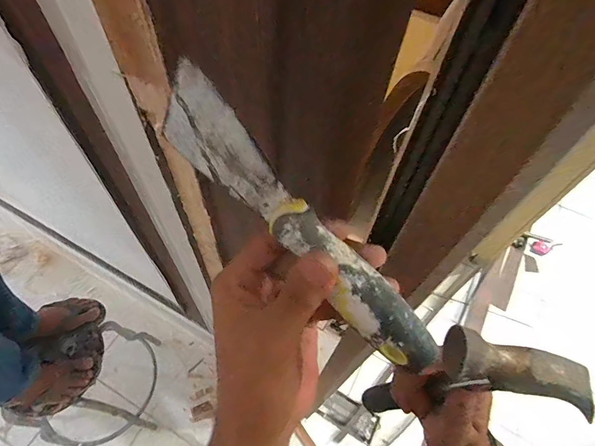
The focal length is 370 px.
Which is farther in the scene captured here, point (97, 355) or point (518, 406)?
point (518, 406)

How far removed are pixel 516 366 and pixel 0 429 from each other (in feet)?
5.81

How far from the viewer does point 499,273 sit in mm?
1738

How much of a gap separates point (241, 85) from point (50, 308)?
40.06 inches

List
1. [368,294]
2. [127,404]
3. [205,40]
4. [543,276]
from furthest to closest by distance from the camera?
[543,276]
[127,404]
[205,40]
[368,294]

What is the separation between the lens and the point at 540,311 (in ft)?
5.49

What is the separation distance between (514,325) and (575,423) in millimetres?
404

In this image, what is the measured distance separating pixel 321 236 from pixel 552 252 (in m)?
2.07

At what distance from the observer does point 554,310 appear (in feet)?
5.56

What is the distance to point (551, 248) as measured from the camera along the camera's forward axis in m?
1.83

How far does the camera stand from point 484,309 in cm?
168.1

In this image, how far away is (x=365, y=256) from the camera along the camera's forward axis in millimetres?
189

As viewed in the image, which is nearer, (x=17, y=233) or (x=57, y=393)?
(x=57, y=393)

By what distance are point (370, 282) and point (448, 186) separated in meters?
0.07

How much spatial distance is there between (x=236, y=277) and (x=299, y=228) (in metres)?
0.06

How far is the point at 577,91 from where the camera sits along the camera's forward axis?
0.451ft

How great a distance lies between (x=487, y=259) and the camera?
1748mm

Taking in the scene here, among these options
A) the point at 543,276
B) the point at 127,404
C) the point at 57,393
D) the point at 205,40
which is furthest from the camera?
the point at 543,276

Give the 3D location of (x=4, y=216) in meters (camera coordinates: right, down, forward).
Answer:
(-1.339, -0.031, 1.668)

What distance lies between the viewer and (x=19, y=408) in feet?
3.01

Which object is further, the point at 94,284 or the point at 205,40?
the point at 94,284

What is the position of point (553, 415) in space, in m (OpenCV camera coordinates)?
(1.016, 0.763, 1.451)

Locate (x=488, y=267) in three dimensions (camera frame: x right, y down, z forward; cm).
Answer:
(91.4, 21.0, 174.6)
